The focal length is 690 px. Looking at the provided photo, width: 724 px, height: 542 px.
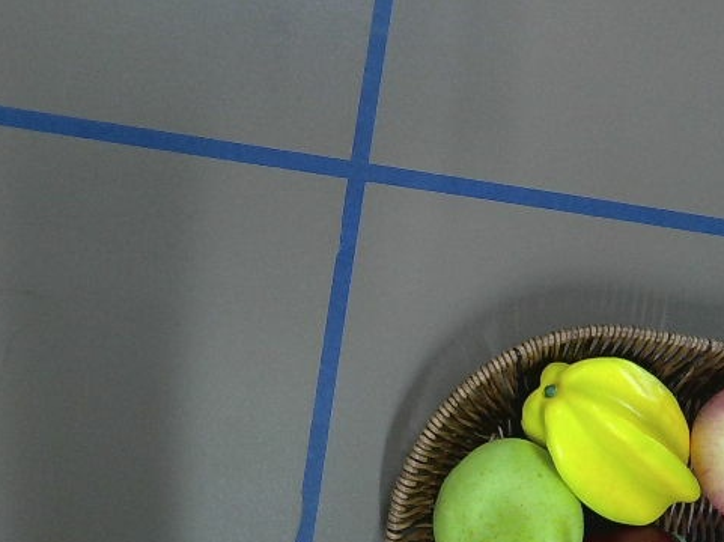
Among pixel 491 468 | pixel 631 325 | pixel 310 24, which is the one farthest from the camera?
pixel 631 325

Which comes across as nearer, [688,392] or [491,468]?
[491,468]

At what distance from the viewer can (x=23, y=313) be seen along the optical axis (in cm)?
36.2

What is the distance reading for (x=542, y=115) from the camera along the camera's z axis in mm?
392

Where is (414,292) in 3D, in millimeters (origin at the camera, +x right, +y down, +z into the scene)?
(29, 12, 387)

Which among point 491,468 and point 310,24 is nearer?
point 491,468

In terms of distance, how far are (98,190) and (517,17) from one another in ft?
0.814

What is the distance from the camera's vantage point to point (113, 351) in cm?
36.8

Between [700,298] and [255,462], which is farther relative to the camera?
[700,298]

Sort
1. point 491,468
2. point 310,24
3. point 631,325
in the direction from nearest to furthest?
point 491,468, point 310,24, point 631,325

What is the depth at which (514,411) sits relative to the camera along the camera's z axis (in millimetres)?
389

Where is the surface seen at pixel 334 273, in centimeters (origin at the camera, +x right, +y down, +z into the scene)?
(-1.5, 0.1, 38.1)

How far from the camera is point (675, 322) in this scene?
0.406 metres

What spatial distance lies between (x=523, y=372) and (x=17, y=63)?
31.0 cm

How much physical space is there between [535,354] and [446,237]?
0.080 metres

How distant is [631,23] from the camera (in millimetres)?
396

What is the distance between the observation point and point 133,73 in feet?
1.197

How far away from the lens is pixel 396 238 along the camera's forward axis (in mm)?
384

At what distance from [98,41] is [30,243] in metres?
0.112

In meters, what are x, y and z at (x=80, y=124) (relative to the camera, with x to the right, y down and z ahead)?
(-0.148, -0.077, 0.362)

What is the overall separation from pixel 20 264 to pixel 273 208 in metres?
0.135

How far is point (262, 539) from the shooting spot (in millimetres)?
380

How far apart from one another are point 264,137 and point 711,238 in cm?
26.4
